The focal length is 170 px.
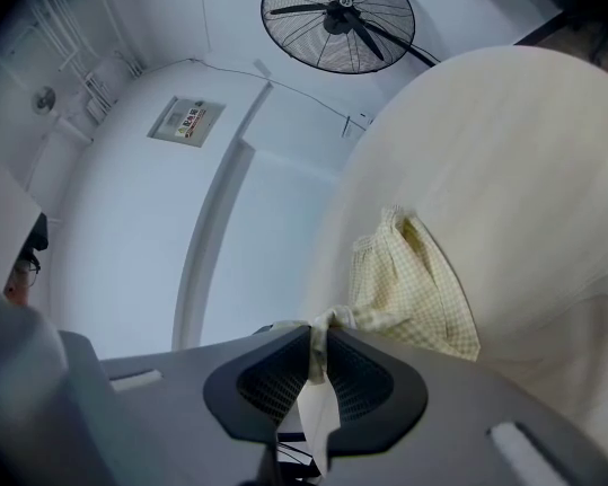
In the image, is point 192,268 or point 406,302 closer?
point 406,302

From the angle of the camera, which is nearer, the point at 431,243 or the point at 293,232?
the point at 431,243

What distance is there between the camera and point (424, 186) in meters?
0.205

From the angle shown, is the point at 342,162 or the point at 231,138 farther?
the point at 342,162

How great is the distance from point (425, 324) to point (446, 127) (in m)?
0.273

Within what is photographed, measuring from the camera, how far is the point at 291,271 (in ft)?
4.069

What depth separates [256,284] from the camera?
1.189 m

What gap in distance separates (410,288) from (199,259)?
129.2 centimetres

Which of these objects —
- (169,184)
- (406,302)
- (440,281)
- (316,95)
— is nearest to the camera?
(440,281)

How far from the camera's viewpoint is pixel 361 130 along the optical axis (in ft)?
4.204

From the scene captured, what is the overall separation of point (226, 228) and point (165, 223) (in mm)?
412

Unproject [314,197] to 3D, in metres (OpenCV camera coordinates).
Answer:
(0.076, -0.355, 1.307)

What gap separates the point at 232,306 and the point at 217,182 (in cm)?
88.0

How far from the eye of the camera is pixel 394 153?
0.307 metres

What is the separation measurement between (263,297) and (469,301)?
122.0 centimetres

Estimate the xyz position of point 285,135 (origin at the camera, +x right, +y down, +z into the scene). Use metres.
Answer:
(-0.155, -0.836, 1.211)

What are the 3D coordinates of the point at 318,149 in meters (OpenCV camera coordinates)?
(0.105, -0.750, 1.259)

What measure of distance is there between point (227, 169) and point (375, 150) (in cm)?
112.7

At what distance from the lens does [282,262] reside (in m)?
1.232

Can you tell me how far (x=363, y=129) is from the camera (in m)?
1.267

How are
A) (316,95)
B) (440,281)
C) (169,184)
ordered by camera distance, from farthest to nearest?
(316,95), (169,184), (440,281)

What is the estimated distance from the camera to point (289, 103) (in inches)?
46.81

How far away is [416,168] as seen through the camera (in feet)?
0.755
